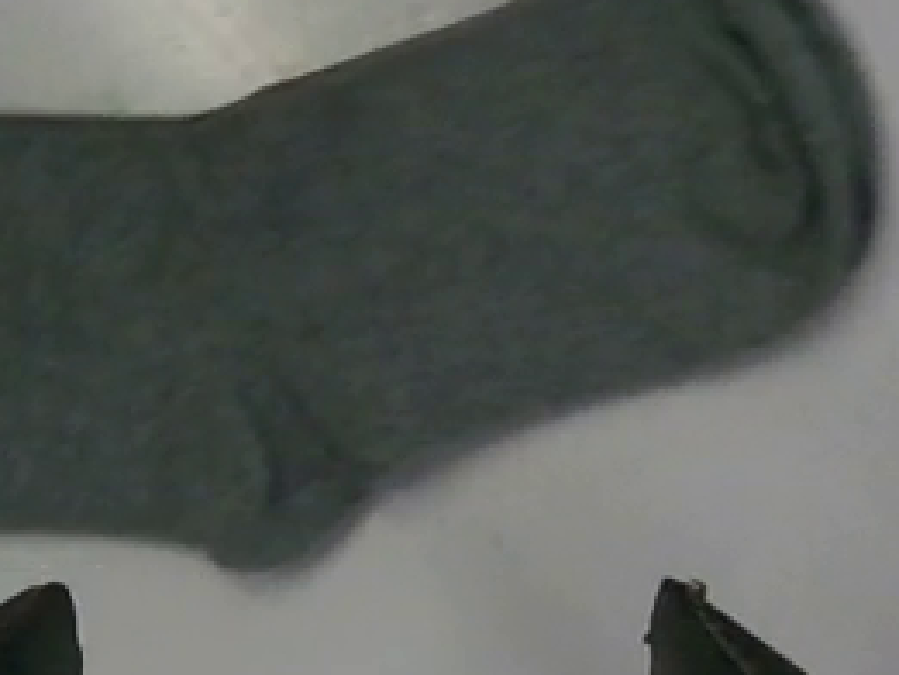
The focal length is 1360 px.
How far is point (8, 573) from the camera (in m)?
0.293
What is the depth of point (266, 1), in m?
0.294
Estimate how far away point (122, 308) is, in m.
0.293
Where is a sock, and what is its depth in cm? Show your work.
Pixel: (139, 328)
Edge pixels: (260, 94), (352, 514)
Span in pixels = sqrt((352 - 260)^2 + (514 - 94)^2) = 430 px
Real span ≈ 9.3 cm
Distance from the camera = focal length * real span / span in pixels = 1360 * 9.3 / 430 = 29.4 cm
